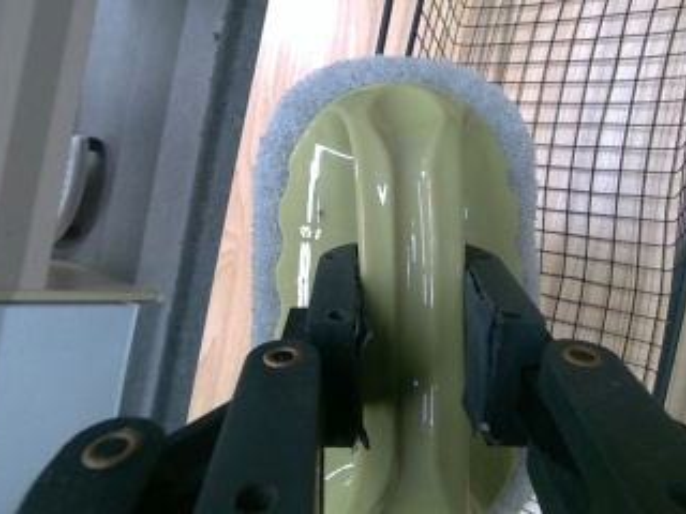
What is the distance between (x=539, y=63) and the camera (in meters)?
0.285

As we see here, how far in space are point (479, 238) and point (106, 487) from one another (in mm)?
81

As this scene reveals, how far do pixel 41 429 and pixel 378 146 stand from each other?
144.6cm

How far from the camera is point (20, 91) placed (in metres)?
1.076

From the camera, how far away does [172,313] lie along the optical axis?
1.390 meters

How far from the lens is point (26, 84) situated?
108.4 cm

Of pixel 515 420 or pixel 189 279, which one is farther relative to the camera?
pixel 189 279

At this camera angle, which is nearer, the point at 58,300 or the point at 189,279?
the point at 58,300

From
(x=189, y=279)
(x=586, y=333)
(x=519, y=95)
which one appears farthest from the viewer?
(x=189, y=279)

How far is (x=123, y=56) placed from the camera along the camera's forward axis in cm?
166.7

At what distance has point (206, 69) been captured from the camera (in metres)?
1.398

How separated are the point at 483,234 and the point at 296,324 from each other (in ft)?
0.153

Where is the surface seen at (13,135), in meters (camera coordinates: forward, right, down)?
(1.085, -0.753, -0.278)

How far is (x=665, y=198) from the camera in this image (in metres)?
0.239

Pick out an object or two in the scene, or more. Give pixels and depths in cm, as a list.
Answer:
- basket (601,161): 26.1 cm

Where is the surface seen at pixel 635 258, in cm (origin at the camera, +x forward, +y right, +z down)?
(24.7, 16.0, 0.1)

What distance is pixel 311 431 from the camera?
57 mm

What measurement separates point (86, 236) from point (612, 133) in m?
1.797
